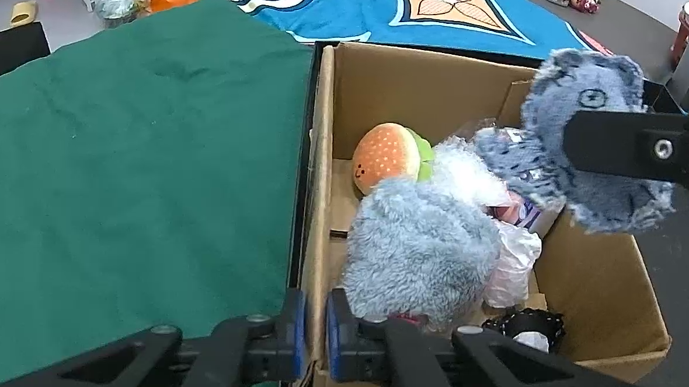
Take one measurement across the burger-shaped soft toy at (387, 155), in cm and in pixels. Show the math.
Physical size ≈ 5.2 cm
Opposite edges: (352, 164), (429, 145)
Size in pixels = √((429 - 352)² + (164 - 145)²) = 79 px
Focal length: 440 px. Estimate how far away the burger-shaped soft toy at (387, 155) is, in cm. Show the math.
Depth = focal length × physical size / size in pixels = 440 × 5.2 / 79 = 29.0 cm
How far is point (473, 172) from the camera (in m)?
0.26
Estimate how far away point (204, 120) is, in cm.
36.1
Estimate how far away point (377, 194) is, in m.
0.21
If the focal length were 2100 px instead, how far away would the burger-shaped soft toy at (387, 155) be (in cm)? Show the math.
Depth = focal length × physical size / size in pixels = 2100 × 5.2 / 79 = 138.2 cm
